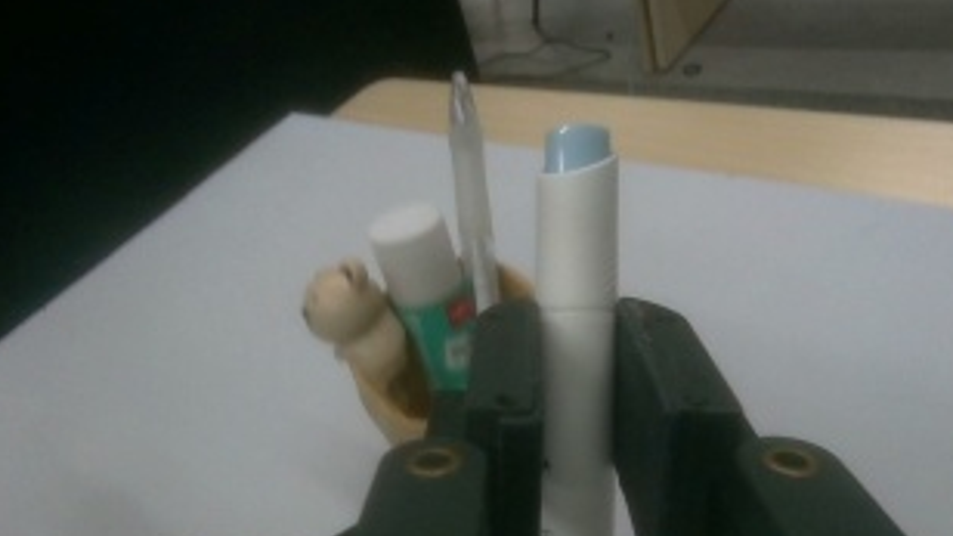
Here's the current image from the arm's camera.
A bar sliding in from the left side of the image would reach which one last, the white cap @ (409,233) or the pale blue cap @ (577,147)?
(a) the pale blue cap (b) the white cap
a
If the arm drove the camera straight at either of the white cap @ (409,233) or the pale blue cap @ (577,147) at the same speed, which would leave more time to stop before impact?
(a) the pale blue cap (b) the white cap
b
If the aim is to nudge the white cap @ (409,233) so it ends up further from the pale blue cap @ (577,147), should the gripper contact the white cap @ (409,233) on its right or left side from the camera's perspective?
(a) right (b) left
a
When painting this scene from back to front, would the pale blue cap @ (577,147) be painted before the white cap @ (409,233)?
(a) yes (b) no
b
